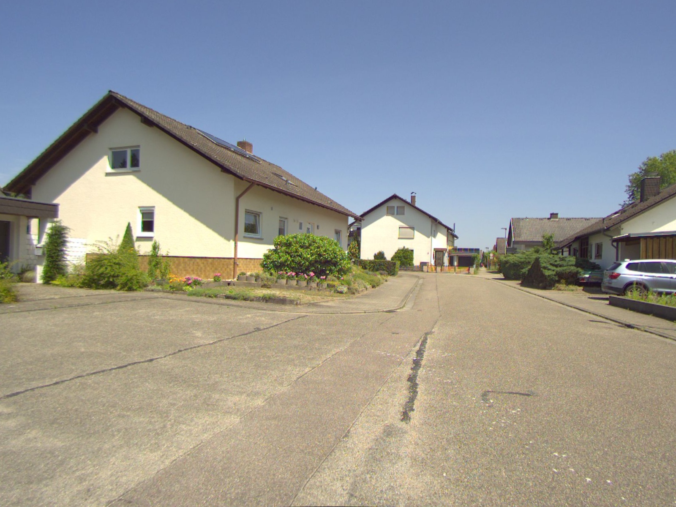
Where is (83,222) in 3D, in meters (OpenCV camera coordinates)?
(-12.02, -1.42, 19.59)

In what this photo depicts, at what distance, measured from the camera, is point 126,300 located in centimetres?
1038

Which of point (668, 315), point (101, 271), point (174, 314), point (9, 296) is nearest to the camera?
point (174, 314)

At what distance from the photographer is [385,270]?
28153 mm

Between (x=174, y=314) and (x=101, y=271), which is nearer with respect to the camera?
(x=174, y=314)

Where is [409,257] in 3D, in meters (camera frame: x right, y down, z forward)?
(8.81, 0.50, 51.38)

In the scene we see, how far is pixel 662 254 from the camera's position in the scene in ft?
62.5

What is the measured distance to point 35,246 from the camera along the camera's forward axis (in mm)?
15702

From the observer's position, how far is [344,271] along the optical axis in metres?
18.5

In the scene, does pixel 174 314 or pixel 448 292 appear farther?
pixel 448 292

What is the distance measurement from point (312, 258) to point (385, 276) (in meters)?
10.8

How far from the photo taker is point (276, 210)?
20.2 meters

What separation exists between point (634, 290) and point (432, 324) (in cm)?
1076

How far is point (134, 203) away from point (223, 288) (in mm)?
8199

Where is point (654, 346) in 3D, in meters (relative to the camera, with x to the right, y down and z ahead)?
(5.56, 1.56, 7.34)

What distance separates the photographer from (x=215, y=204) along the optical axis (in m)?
17.0

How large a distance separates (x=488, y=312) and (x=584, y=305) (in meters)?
5.18

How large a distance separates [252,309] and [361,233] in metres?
46.0

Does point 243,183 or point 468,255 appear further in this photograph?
point 468,255

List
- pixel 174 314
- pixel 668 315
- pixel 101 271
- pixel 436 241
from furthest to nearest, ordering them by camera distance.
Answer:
1. pixel 436 241
2. pixel 101 271
3. pixel 668 315
4. pixel 174 314

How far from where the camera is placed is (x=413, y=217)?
53355 mm

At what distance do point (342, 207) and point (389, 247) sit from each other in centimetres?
2904

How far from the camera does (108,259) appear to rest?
14.4 metres
